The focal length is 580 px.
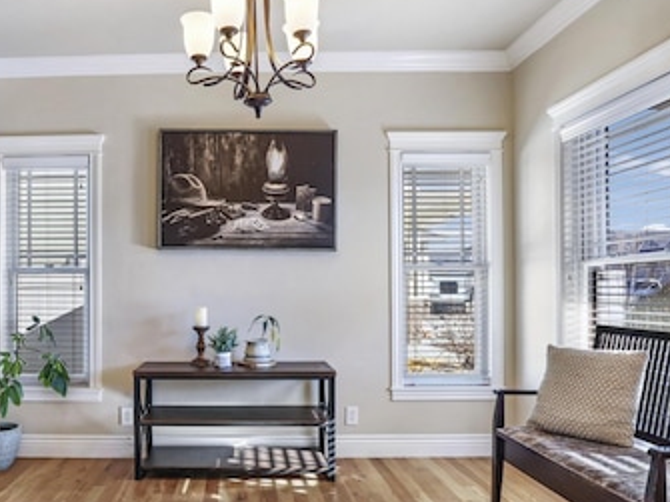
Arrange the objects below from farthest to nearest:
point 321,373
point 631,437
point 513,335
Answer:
point 513,335 → point 321,373 → point 631,437

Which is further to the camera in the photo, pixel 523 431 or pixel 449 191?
pixel 449 191

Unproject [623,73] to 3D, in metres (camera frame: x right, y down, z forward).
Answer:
(1.34, -0.84, 3.19)

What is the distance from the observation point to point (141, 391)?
3.37 metres

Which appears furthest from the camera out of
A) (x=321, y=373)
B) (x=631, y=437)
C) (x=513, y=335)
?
(x=513, y=335)

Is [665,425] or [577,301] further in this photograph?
[577,301]

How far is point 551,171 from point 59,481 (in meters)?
3.47

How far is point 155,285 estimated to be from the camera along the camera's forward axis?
3.78 metres

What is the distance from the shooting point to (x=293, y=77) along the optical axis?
4.08m

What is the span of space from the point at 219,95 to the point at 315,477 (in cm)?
256

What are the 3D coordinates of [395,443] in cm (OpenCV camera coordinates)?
(38, 131, 398)

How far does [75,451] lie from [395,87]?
3.29m

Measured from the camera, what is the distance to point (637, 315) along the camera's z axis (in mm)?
3169

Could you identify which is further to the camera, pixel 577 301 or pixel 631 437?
pixel 577 301

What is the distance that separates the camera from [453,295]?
13.7 ft

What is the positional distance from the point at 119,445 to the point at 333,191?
2.24 metres

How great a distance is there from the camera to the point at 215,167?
384cm

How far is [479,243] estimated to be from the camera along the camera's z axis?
425cm

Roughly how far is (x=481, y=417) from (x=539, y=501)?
92cm

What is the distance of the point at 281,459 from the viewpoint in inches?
141

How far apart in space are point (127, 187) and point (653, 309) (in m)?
3.06

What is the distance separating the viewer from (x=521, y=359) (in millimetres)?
4100

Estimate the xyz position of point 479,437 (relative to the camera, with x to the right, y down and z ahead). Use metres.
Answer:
(0.94, 1.28, 4.10)
